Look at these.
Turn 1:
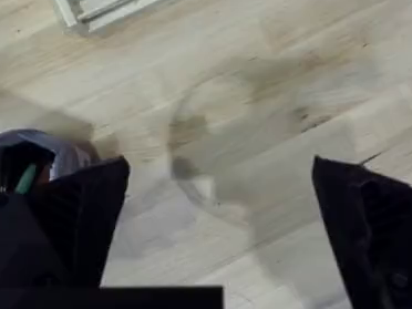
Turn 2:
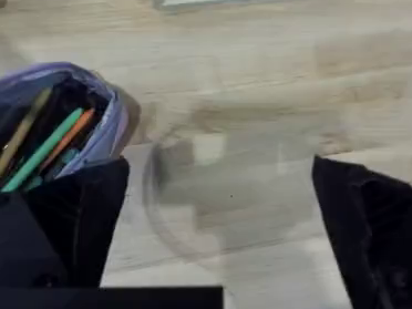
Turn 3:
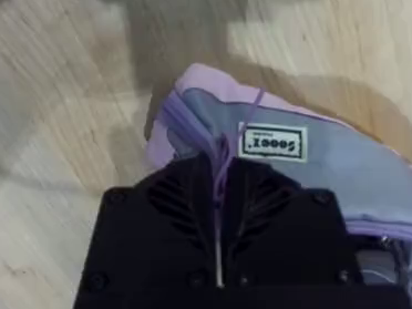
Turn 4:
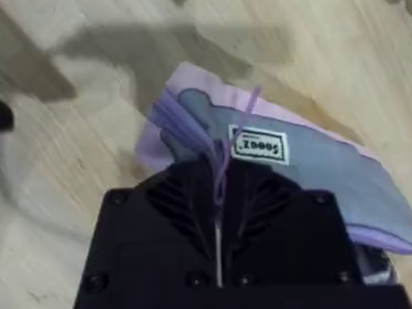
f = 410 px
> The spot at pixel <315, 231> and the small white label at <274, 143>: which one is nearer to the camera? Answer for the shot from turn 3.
the spot at pixel <315, 231>
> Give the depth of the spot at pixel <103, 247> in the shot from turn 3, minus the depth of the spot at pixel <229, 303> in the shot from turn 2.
-31.5 centimeters
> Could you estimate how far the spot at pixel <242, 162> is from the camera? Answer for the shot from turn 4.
around 18.4 centimeters
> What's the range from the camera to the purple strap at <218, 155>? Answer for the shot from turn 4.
around 19.1 centimeters
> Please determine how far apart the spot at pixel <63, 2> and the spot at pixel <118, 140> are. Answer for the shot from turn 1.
around 14.9 centimeters
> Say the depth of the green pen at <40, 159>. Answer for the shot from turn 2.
around 40.9 centimeters
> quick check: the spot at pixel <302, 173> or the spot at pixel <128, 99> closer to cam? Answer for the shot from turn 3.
the spot at pixel <302, 173>
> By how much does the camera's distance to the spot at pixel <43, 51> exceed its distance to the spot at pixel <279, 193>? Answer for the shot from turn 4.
around 12.0 centimeters
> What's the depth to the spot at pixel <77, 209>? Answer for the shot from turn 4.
around 32.0 centimeters
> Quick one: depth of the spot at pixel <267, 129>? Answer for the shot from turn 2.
around 46.8 centimeters
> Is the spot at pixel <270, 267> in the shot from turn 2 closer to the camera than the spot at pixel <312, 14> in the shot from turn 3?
no
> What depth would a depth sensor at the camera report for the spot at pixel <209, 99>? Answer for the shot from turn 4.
around 21.3 centimeters
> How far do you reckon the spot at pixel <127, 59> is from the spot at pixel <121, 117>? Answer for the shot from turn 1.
around 6.5 centimeters
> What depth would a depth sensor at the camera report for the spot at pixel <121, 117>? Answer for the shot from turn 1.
around 44.3 centimeters
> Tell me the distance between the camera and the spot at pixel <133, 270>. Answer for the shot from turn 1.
around 44.4 centimeters
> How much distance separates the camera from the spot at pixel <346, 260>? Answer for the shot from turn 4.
around 13.5 centimeters
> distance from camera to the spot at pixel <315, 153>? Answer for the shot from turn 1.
around 43.7 centimeters
